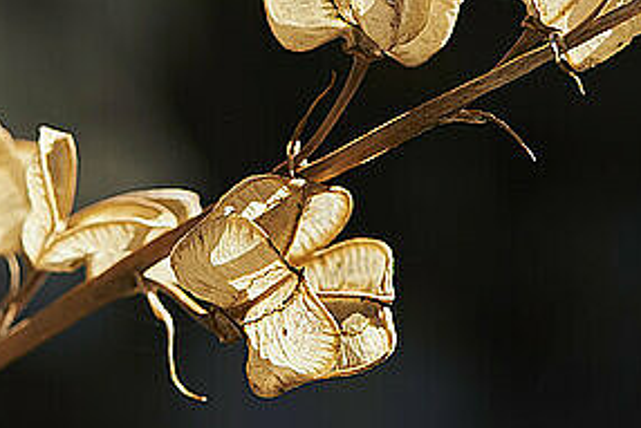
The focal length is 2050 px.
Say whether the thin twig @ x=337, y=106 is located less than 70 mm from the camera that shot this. no
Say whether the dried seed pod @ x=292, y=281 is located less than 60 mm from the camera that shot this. no
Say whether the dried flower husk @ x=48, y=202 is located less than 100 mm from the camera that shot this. no
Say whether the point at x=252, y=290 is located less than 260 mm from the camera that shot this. yes
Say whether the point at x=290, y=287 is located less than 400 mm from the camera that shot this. yes
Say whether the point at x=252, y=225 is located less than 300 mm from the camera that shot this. yes
